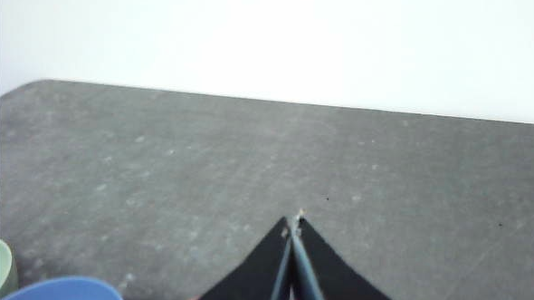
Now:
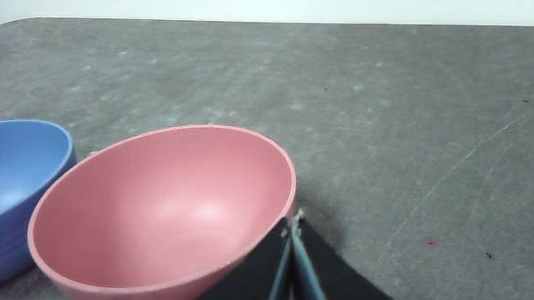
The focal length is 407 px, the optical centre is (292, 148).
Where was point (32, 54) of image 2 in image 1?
[53, 136]
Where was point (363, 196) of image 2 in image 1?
out of view
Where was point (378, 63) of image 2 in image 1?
[375, 167]
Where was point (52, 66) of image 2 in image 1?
[74, 154]
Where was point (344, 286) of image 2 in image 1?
on the gripper
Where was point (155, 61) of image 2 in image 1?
[171, 151]
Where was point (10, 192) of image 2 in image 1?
out of view
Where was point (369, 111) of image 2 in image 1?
[368, 231]
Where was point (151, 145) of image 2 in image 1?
out of view
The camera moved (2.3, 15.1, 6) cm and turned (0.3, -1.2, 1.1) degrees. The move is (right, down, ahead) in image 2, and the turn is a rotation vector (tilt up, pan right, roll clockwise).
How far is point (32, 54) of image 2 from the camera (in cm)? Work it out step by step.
Same point in image 1: (53, 136)
Lens distortion: small
With the camera's turn undone = (53, 136) rotated by (-0.3, 1.2, -1.1) degrees = (64, 143)
Disparity in y = 143 - 54 = 89 px
Pixels from centre = 143 - 148 = -5 px
Depth = (focal length * move down - pixels from centre * move ahead) / disparity = (407 * 15.1 - (-5) * 6) / 89 = (6145.7 - (-30)) / 89 = 6175.7 / 89 = 69.4 cm
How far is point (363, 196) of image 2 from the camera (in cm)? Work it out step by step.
Same point in image 1: out of view, so can't triangulate
Depth ~ 33.9 cm
